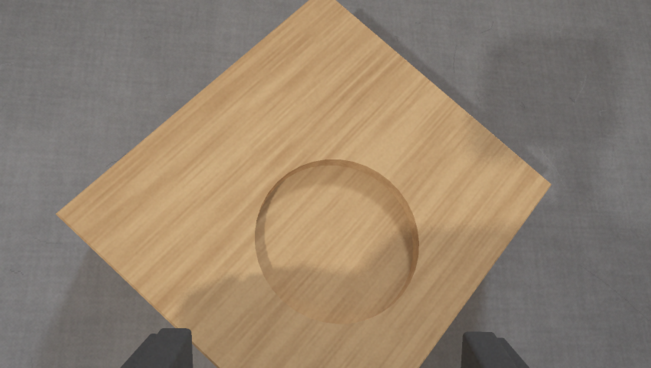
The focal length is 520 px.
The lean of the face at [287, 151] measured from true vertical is 90 deg.
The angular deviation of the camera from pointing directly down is 21 deg.
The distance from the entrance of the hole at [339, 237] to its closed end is 0.5 centimetres.
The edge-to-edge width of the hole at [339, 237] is 4.9 centimetres.
